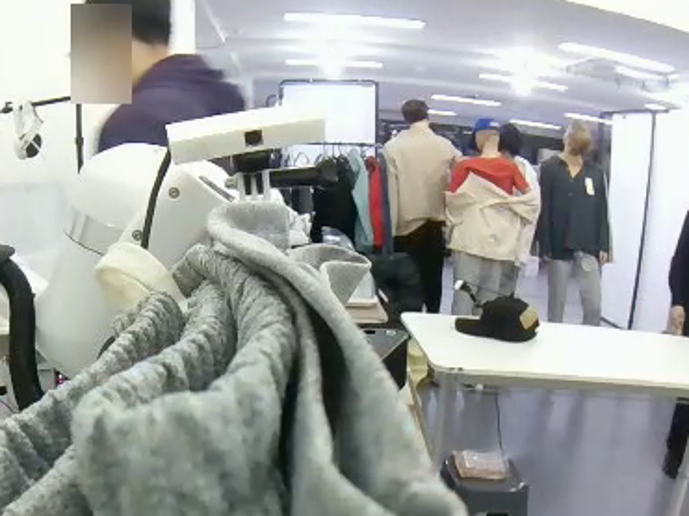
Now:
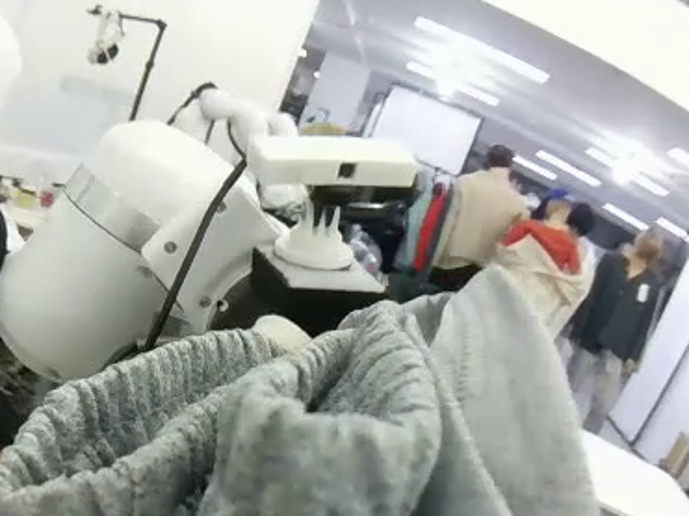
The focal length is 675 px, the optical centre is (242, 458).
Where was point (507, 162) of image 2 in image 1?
[424, 113]
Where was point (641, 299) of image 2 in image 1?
[591, 193]
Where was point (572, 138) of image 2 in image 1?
[463, 70]
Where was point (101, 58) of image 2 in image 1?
[30, 151]
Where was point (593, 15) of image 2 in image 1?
out of view
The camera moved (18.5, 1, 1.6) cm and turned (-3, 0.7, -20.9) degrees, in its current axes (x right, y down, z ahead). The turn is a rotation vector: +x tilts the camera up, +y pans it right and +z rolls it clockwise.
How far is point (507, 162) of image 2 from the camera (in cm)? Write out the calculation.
In image 1: (424, 113)
Lens distortion: too large to triangulate
Depth by eye ≈ 359.1 cm
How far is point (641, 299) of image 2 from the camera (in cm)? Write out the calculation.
In image 1: (591, 193)
Lens distortion: too large to triangulate
Depth by eye ≈ 373.7 cm
